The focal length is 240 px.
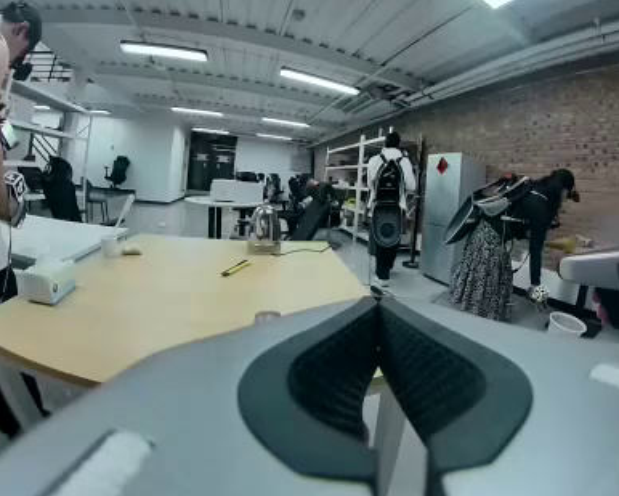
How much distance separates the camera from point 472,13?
120.5 centimetres

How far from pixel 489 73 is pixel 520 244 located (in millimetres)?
2005

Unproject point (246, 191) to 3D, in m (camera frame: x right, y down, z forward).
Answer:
(-0.786, -0.654, 2.950)

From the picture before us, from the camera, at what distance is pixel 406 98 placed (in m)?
2.97

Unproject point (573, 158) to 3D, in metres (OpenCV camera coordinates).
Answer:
(2.408, -0.687, 1.279)

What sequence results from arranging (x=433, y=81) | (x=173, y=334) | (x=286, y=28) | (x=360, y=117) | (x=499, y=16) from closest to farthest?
(x=173, y=334) < (x=499, y=16) < (x=286, y=28) < (x=433, y=81) < (x=360, y=117)

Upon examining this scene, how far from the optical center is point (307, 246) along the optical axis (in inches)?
50.84

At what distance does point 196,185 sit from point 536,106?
21.460 feet

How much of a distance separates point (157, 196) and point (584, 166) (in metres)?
7.86

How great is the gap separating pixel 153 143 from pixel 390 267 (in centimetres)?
609.3

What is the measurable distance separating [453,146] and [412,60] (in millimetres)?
1352

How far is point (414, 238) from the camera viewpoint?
3119 mm

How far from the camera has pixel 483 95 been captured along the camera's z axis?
2062mm

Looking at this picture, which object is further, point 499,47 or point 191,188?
point 191,188

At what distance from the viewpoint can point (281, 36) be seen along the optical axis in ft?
7.48

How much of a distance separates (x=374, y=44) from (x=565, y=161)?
8.498 feet

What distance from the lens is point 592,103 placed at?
36.66 inches

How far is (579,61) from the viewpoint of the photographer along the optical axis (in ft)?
2.89

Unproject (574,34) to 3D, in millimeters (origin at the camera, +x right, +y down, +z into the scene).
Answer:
(2094, -1636, 662)

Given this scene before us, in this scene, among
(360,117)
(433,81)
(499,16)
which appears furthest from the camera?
(360,117)

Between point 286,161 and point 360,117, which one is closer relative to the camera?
point 360,117

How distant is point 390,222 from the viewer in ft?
8.36
